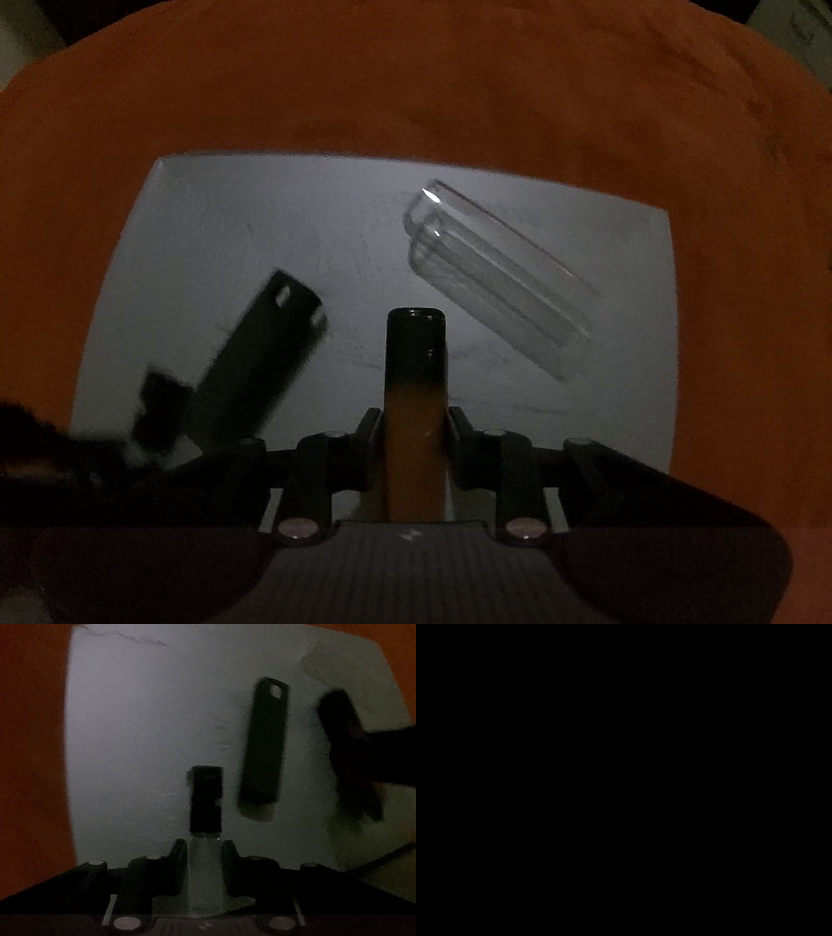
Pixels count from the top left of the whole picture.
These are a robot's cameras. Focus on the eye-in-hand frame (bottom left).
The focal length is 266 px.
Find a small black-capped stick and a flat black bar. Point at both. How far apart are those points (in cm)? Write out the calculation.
Small black-capped stick: pixel (206, 800), depth ≈ 18.0 cm
Flat black bar: pixel (264, 747), depth ≈ 19.0 cm
Difference in the image plane ≈ 5.7 cm
Depth difference = 19.0 - 18.0 = 1.0 cm
Distance = sqrt(difference in the image plane^2 + depth difference^2) = sqrt(5.7^2 + 1.0^2) = 5.8 cm
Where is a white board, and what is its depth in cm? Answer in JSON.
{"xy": [151, 723], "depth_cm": 19.4}
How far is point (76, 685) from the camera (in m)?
0.186
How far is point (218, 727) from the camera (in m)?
0.204
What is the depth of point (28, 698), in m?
0.194
